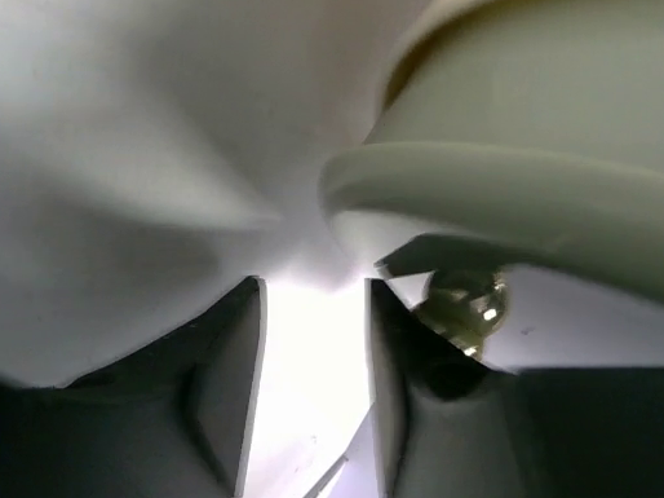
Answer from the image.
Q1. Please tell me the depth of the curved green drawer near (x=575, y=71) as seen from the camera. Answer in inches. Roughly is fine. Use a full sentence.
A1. The distance between the lens and the curved green drawer near (x=575, y=71) is 3 inches.

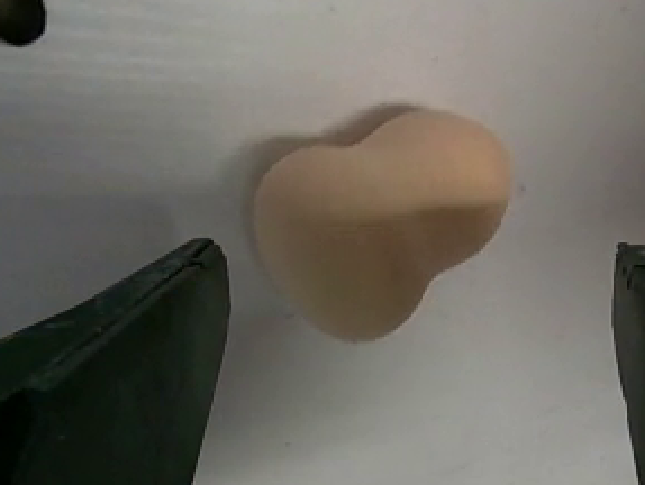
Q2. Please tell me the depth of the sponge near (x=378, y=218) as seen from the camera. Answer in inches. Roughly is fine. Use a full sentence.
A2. The distance between the lens and the sponge near (x=378, y=218) is 6 inches.

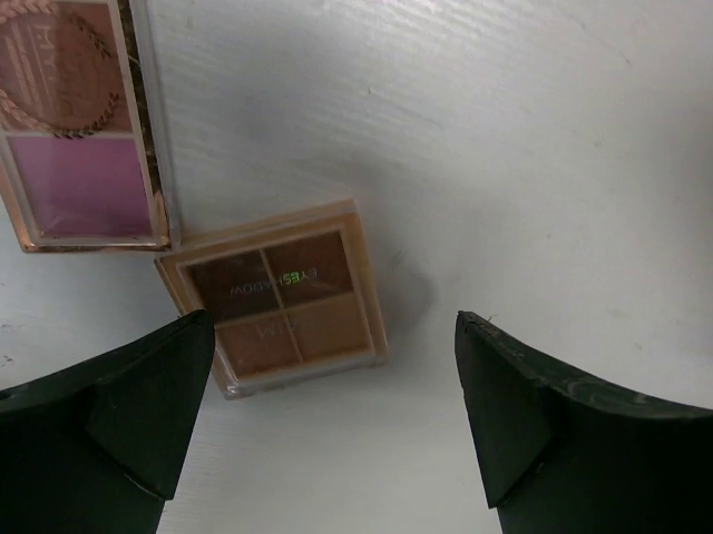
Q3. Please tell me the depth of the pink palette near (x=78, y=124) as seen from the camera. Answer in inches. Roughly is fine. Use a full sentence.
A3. The distance between the lens and the pink palette near (x=78, y=124) is 5 inches.

